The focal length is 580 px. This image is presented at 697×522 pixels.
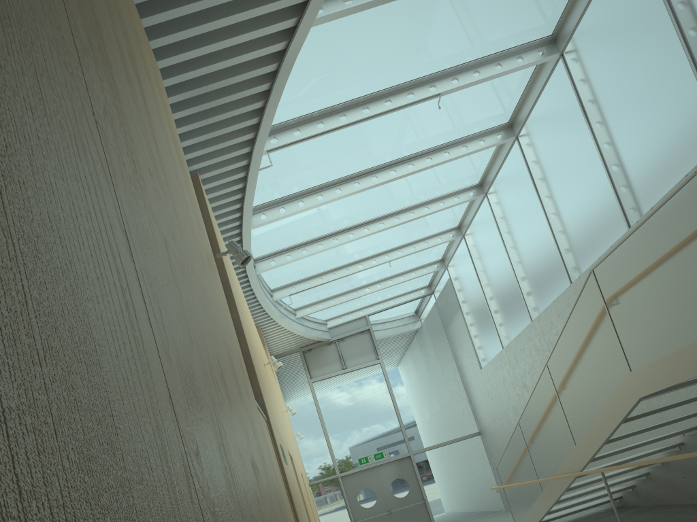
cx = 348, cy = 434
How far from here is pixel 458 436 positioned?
1527 centimetres

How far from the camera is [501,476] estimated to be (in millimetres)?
9543

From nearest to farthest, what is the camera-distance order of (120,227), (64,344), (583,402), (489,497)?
(64,344) → (120,227) → (583,402) → (489,497)

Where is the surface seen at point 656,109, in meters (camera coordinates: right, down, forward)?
(3.24, -3.41, 6.08)

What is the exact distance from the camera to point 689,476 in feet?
23.9

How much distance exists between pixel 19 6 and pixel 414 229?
38.1 ft

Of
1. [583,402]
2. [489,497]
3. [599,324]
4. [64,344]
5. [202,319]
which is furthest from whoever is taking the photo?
[489,497]

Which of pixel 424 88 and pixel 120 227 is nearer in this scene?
pixel 120 227

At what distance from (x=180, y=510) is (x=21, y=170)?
0.46 metres

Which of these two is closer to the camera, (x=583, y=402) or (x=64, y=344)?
(x=64, y=344)

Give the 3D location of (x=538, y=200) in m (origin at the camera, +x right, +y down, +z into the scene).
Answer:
(2.94, -3.63, 8.97)

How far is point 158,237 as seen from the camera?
1421mm

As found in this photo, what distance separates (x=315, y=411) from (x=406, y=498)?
10.8 feet

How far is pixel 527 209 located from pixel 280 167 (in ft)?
13.6

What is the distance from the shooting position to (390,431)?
15226 millimetres

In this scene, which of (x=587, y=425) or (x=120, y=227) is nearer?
(x=120, y=227)

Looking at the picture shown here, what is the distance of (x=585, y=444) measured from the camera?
634cm

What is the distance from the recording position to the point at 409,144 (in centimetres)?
850

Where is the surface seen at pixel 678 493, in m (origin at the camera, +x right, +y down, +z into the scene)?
(4.33, 0.78, 7.58)

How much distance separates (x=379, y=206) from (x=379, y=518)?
7.83m

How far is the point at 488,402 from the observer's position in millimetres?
13915

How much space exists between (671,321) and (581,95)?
173 inches

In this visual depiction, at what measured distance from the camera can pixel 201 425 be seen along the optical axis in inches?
48.1
